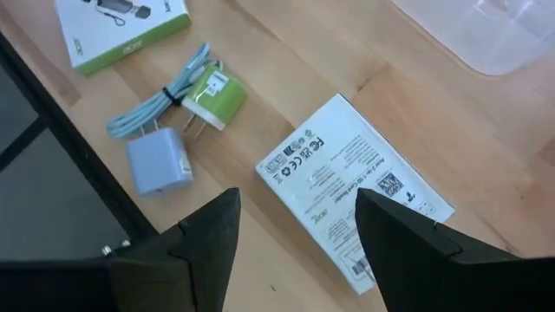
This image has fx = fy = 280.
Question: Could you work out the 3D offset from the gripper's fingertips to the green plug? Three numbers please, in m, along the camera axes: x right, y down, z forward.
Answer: [-0.057, -0.067, 0.099]

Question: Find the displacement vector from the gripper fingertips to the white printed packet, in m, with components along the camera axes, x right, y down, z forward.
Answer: [0.028, 0.000, 0.092]

